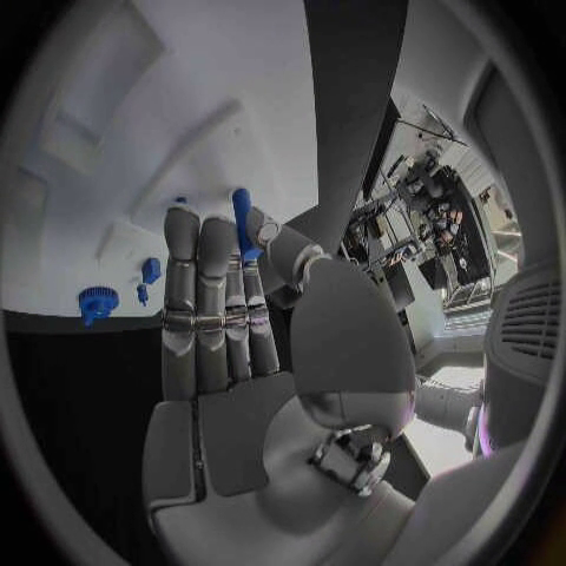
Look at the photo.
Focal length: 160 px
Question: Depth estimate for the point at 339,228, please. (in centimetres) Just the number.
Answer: 35.2

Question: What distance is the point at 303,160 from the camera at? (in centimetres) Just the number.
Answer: 13.6

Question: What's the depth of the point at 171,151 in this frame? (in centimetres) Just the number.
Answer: 7.6

